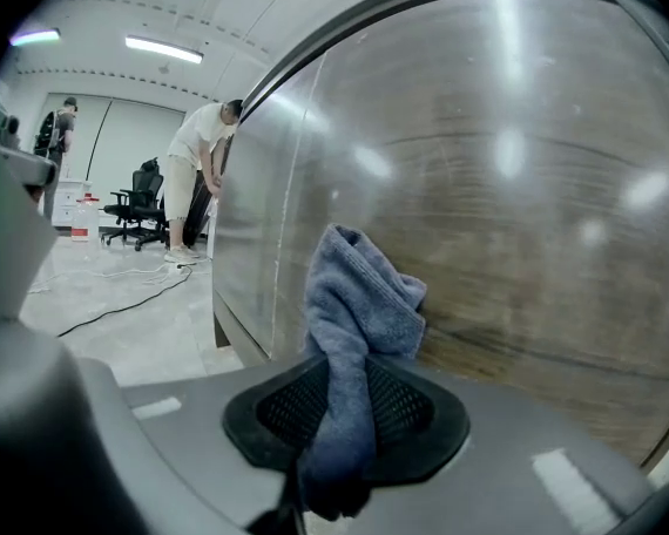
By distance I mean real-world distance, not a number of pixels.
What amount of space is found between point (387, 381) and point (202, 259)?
1917mm

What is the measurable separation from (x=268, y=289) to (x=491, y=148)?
9.30 inches

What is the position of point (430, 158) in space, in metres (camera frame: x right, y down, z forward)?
(0.052, -0.061, 0.080)

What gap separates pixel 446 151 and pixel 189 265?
5.456 feet

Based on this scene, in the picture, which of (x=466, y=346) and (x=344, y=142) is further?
(x=344, y=142)

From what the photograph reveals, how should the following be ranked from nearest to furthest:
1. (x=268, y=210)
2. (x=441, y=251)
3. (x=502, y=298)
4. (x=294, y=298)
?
(x=502, y=298) < (x=441, y=251) < (x=294, y=298) < (x=268, y=210)

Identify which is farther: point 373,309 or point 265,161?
point 265,161

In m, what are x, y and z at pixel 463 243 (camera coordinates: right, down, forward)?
(0.060, -0.012, 0.070)

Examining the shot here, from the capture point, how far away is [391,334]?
95 mm

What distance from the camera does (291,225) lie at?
174mm

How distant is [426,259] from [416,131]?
79 millimetres

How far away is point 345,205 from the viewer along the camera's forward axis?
0.123m

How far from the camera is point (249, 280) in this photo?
256 millimetres

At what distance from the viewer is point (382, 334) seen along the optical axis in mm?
96

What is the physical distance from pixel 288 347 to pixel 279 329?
0.076 ft

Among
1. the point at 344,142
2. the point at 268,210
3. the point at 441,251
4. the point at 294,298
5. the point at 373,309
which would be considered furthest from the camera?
the point at 268,210

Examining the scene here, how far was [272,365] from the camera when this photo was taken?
81 millimetres

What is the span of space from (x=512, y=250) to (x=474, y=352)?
51 mm

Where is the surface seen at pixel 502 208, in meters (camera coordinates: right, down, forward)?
(0.075, -0.027, 0.057)

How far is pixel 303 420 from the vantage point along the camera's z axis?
0.245 ft

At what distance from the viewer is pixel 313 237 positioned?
14.8cm

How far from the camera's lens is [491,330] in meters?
0.060
